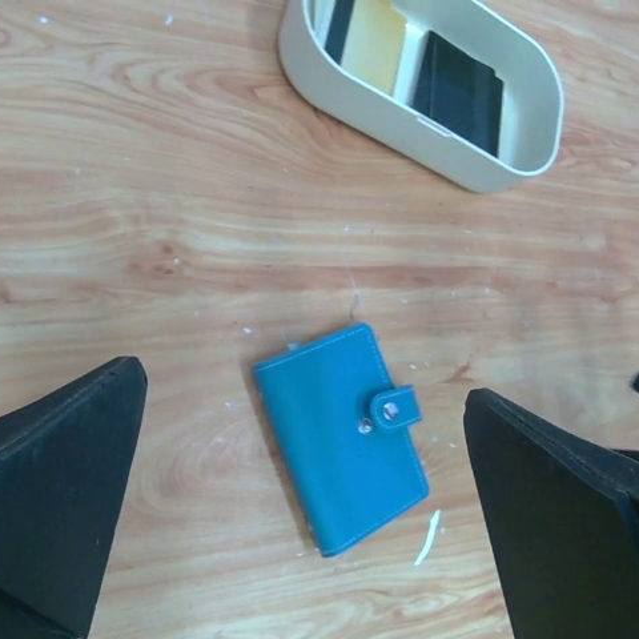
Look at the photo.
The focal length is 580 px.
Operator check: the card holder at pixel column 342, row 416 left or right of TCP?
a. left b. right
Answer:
b
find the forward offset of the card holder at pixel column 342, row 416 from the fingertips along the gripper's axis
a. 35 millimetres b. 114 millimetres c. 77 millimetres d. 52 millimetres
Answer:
c
